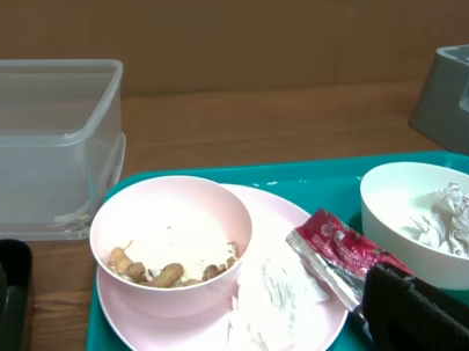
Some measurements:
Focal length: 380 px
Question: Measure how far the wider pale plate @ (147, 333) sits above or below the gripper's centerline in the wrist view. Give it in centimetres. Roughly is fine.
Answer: down by 15

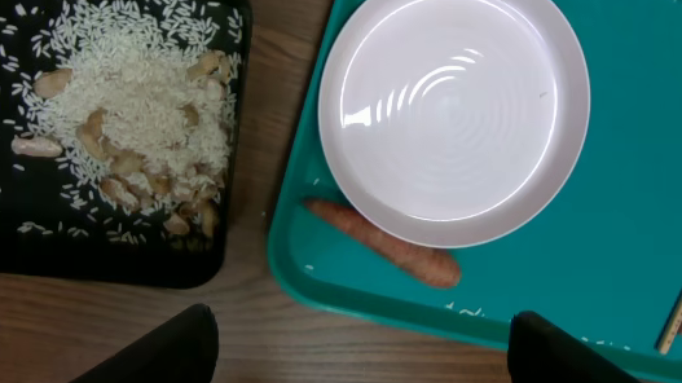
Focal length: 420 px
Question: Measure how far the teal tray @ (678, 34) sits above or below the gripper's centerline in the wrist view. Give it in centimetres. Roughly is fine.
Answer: up by 3

